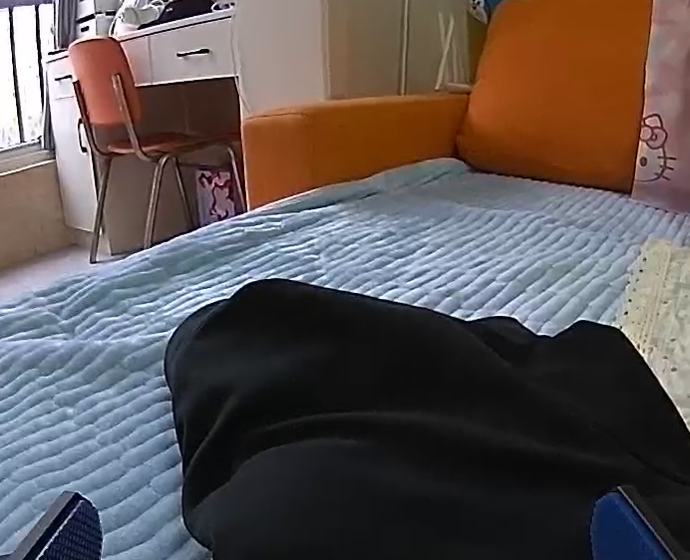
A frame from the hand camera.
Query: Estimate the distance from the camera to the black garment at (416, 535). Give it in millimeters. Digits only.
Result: 221
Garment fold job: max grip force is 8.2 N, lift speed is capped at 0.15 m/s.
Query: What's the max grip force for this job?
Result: The max grip force is 8.2 N.
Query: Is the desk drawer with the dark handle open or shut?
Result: Shut
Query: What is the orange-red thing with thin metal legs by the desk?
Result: A chair
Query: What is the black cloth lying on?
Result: The light blue ribbed bedding
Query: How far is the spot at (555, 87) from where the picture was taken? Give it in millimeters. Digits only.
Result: 1023
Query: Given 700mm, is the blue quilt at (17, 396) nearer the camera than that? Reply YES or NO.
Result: YES
